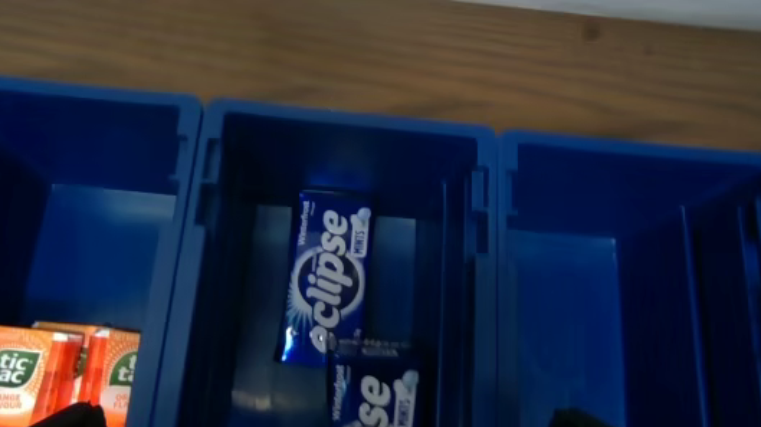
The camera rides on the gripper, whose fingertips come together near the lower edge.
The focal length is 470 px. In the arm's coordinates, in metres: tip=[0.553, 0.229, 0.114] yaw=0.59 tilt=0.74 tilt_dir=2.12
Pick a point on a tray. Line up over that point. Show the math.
Tray: pixel (343, 122)
Going straight down, the gripper lands at: (324, 395)
Gap right in the image: about 0.003 m
Gap up in the image: about 0.091 m
Image right, in the arm's axes = (cos(yaw), sin(yaw)) = (cos(0.59), sin(0.59)) = (0.831, 0.556)
Image up, in the arm's axes = (-sin(yaw), cos(yaw)) = (-0.556, 0.831)
Move = gap right * image right + gap up * image up = 0.003 * (0.831, 0.556) + 0.091 * (-0.556, 0.831) = (-0.048, 0.077) m
Target = tip + move = (0.553, 0.229) + (-0.048, 0.077) = (0.505, 0.306) m
Distance to move = sqrt((-0.048)^2 + 0.077^2) = 0.091 m
Lined up before the move (within 0.02 m)? 0.091 >= 0.02, so no
